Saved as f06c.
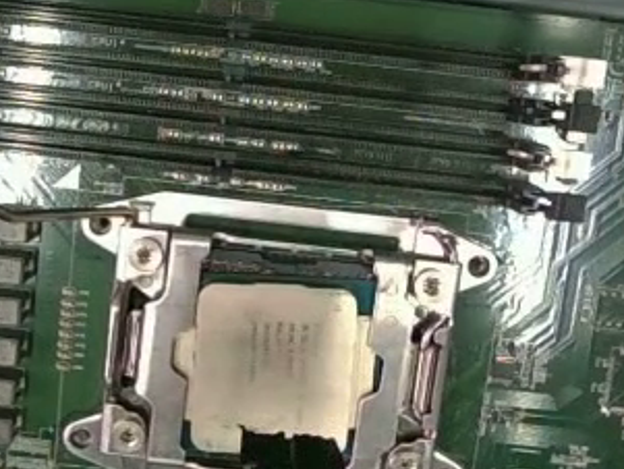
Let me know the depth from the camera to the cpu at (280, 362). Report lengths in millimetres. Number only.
206
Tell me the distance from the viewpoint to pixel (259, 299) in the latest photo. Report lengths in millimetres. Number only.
202
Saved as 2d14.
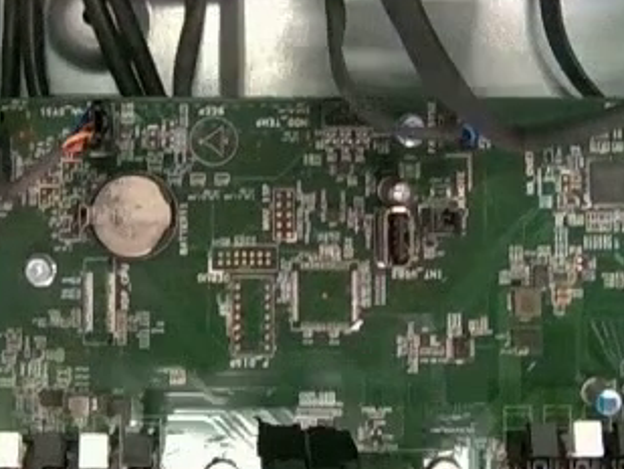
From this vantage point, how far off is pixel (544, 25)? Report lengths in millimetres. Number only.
218
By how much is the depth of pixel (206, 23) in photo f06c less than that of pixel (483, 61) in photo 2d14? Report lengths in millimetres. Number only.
30
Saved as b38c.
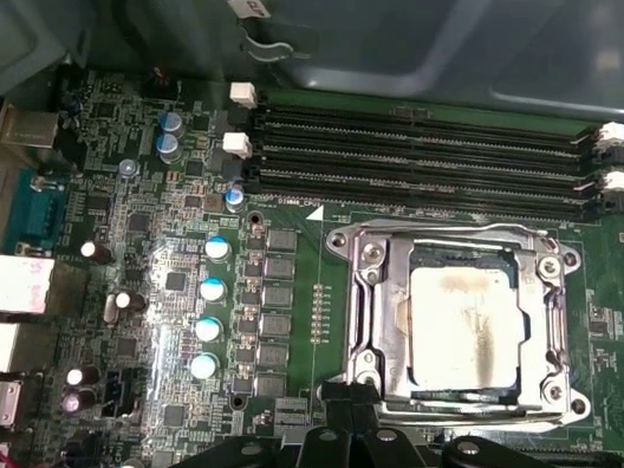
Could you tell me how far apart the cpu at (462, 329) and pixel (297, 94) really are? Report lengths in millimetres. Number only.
114
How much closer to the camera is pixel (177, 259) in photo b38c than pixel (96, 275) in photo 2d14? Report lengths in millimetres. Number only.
29
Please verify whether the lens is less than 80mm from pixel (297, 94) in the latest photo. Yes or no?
No.
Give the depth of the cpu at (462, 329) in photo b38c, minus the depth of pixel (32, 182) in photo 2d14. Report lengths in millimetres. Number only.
-29
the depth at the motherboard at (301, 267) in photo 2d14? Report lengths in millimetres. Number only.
210
